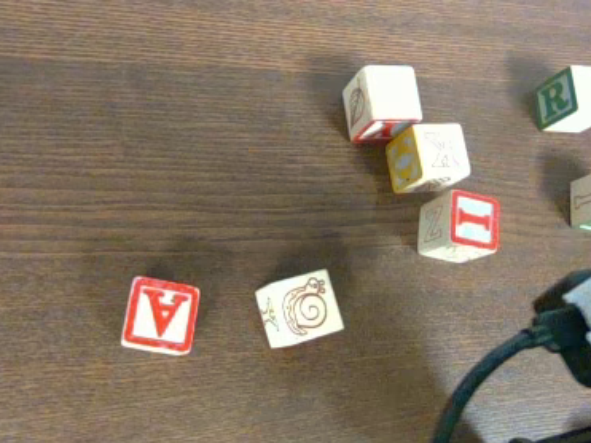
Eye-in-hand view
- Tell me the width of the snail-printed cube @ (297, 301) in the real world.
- roughly 3.8 centimetres
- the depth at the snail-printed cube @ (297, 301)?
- roughly 24.4 centimetres
